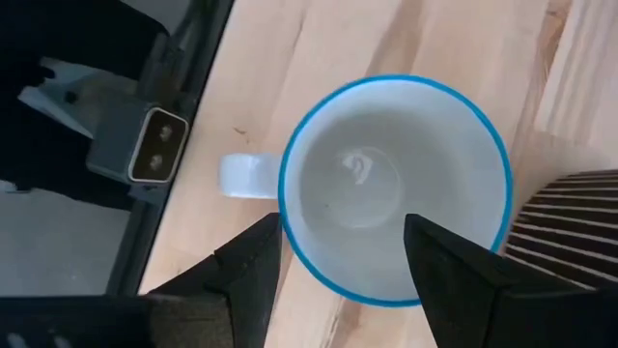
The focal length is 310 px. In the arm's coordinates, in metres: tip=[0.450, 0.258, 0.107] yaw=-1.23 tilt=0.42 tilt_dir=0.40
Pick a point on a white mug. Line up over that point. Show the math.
White mug: pixel (396, 153)
Where the gripper would land: (338, 216)
Gap right in the image: about 0.028 m
Gap up in the image: about 0.031 m
Image right, in the arm's axes = (cos(yaw), sin(yaw)) = (cos(-1.23), sin(-1.23)) = (0.334, -0.942)
Image up, in the arm's axes = (-sin(yaw), cos(yaw)) = (0.942, 0.334)
Move = gap right * image right + gap up * image up = 0.028 * (0.334, -0.942) + 0.031 * (0.942, 0.334) = (0.039, -0.016) m
New position = tip + move = (0.450, 0.258) + (0.039, -0.016) = (0.489, 0.242) m
Distance to move = sqrt(0.039^2 + (-0.016)^2) = 0.042 m
Lined up already (within 0.02 m)? 0.042 >= 0.02, so no
